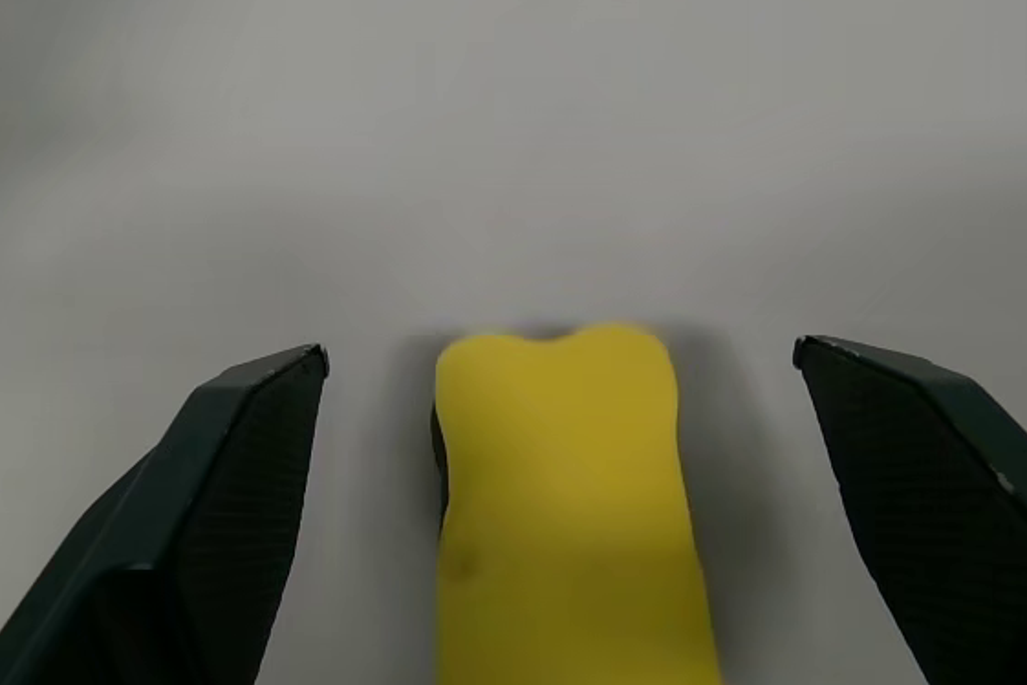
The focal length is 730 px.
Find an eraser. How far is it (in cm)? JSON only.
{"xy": [577, 528], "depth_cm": 9.5}
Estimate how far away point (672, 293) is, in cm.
12.8
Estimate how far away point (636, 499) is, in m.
0.098
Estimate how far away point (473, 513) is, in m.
0.098
